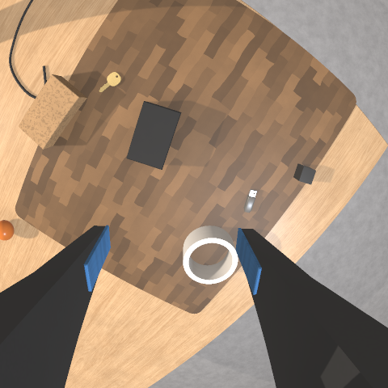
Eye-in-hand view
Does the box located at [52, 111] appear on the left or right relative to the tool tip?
left
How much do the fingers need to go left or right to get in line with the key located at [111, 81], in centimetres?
left by 10.2
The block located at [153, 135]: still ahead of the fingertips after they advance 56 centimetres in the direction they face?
no
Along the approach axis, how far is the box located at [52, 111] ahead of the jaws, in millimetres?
300
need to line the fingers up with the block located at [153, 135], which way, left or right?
left
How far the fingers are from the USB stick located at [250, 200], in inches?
14.1
